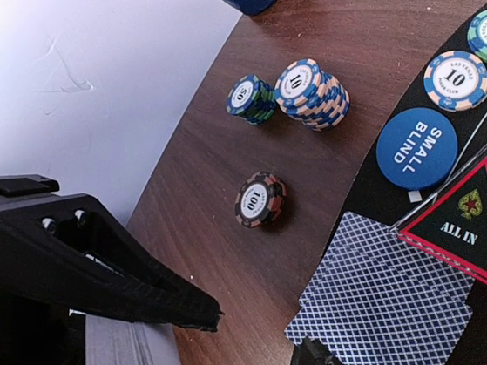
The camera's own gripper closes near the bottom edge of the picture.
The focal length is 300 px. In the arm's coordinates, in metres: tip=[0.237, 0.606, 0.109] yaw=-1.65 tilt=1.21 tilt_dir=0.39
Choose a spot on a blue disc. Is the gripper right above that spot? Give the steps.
Blue disc: at (418, 140)
Spot straight below the gripper: (217, 358)
Gap right in the image: about 0.080 m
Gap up in the image: about 0.092 m
Image right, in the arm's axes = (cos(yaw), sin(yaw)) = (cos(-1.65), sin(-1.65)) = (-0.079, -0.997)
Image up, in the arm's axes = (-sin(yaw), cos(yaw)) = (0.997, -0.079)
Move = gap right * image right + gap up * image up = 0.080 * (-0.079, -0.997) + 0.092 * (0.997, -0.079) = (0.085, -0.087) m
Target = tip + move = (0.237, 0.606) + (0.085, -0.087) = (0.322, 0.519) m
Distance to move = sqrt(0.085^2 + (-0.087)^2) = 0.122 m
Lined up (within 0.02 m)? 0.122 >= 0.02, so no
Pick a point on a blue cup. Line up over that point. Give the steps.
Blue cup: at (252, 3)
Spot straight below the gripper: (217, 358)
Gap right in the image: about 0.018 m
Gap up in the image: about 0.359 m
Image right, in the arm's axes = (cos(yaw), sin(yaw)) = (cos(-1.65), sin(-1.65)) = (-0.079, -0.997)
Image up, in the arm's axes = (-sin(yaw), cos(yaw)) = (0.997, -0.079)
Move = gap right * image right + gap up * image up = 0.018 * (-0.079, -0.997) + 0.359 * (0.997, -0.079) = (0.357, -0.046) m
Target = tip + move = (0.237, 0.606) + (0.357, -0.046) = (0.594, 0.560) m
Distance to move = sqrt(0.357^2 + (-0.046)^2) = 0.360 m
Already lined up (within 0.02 m)? 0.360 >= 0.02, so no
